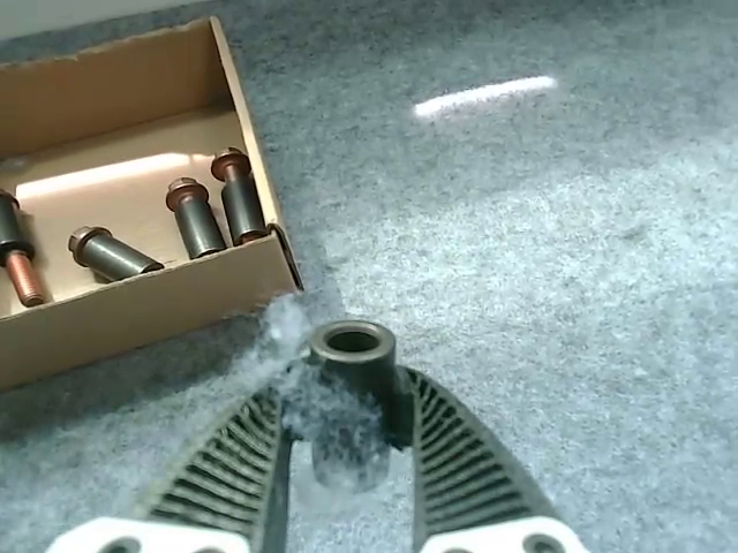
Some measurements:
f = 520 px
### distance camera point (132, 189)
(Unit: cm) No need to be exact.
Roughly 28 centimetres.

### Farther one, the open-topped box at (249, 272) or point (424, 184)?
Point (424, 184).

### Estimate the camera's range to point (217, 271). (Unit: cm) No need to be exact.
Roughly 20 centimetres.

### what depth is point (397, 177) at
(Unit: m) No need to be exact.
Roughly 0.28 metres.

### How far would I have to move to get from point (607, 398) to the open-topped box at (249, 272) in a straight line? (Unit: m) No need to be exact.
Roughly 0.15 metres.

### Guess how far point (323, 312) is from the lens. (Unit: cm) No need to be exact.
Roughly 24 centimetres.

